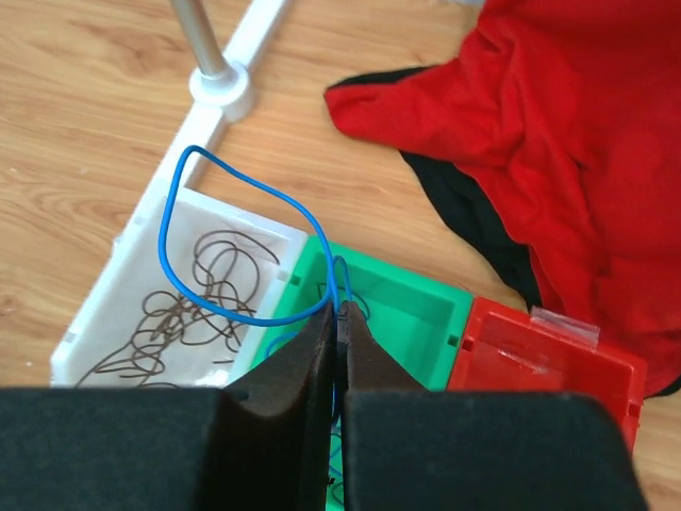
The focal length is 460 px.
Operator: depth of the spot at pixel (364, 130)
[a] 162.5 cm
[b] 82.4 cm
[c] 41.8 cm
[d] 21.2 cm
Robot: [c]
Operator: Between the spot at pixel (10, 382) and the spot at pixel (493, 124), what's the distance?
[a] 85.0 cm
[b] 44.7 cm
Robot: [b]
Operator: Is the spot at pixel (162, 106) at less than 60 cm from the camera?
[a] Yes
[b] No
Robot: [a]
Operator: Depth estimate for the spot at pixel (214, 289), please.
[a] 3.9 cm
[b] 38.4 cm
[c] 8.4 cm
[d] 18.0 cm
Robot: [b]
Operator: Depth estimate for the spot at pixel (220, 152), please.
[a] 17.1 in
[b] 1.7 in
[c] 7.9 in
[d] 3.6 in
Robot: [a]
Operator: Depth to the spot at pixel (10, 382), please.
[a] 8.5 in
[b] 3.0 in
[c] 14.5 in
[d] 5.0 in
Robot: [c]
